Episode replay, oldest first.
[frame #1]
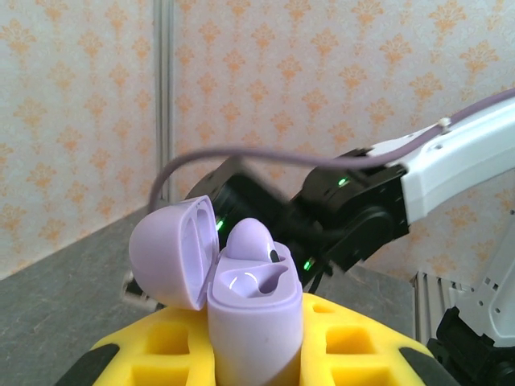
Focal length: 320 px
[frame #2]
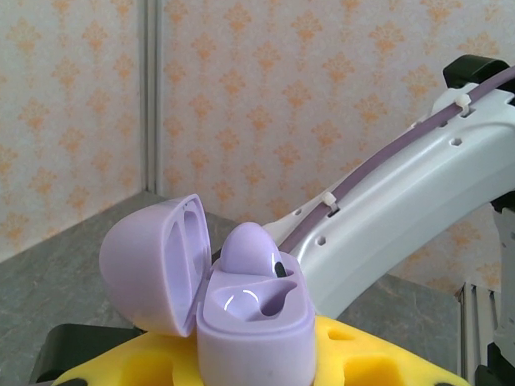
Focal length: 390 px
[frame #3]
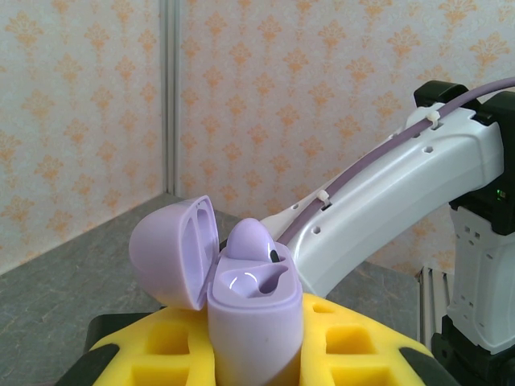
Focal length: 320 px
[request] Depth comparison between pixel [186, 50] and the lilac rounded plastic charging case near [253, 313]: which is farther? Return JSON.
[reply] {"result": "pixel [186, 50]"}
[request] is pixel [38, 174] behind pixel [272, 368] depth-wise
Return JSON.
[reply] {"result": true}
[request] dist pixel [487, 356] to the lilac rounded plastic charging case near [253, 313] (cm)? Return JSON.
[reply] {"result_cm": 44.7}
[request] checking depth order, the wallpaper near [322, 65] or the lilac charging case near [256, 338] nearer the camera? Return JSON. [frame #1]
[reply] {"result": "lilac charging case"}
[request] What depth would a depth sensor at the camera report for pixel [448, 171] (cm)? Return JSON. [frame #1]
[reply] {"result_cm": 24.4}
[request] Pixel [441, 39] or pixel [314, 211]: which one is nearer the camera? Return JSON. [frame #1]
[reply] {"result": "pixel [314, 211]"}
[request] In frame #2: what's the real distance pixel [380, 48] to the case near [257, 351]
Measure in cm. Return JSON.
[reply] {"result_cm": 69.6}
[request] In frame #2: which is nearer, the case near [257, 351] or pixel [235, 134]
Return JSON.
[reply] {"result": "case near [257, 351]"}
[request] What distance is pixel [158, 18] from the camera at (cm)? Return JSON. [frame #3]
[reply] {"result_cm": 77.2}
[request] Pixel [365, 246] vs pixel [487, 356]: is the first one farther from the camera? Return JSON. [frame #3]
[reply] {"result": false}
